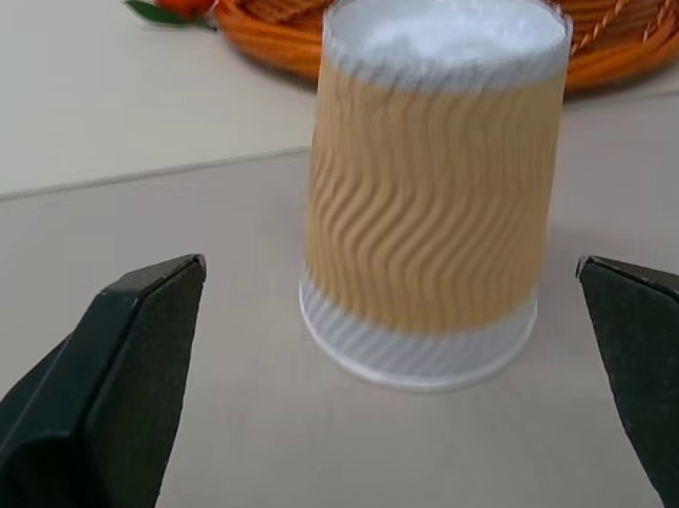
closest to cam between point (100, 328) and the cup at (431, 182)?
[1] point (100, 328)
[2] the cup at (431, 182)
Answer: 1
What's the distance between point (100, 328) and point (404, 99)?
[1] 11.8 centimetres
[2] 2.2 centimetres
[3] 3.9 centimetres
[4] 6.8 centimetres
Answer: 4
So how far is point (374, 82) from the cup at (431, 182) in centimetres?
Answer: 2.3 centimetres
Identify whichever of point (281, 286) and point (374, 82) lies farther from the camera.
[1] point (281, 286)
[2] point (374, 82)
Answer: 1
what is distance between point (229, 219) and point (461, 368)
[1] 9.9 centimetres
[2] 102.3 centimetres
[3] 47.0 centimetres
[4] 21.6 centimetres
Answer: 1
